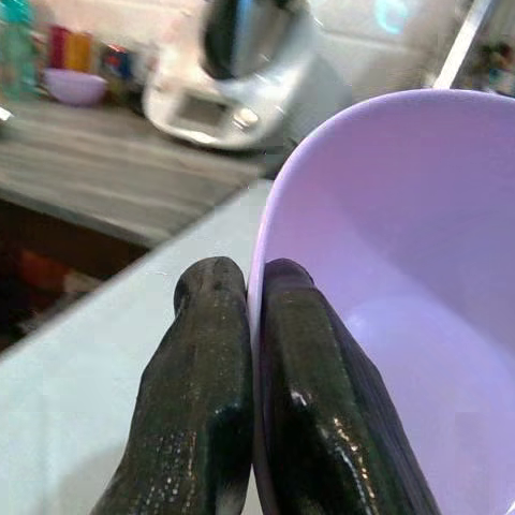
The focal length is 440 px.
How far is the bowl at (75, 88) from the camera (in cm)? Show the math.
Actual size ≈ 12.4 cm
Opposite edges: (46, 83), (103, 94)
Apparent size = √((103 - 46)² + (94 - 83)²) = 58 px
Distance = focal length × actual size / apparent size = 440 × 12.4 / 58 = 94.1 cm
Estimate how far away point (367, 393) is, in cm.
6.1
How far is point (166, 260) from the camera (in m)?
0.394
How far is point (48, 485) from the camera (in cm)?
18.2
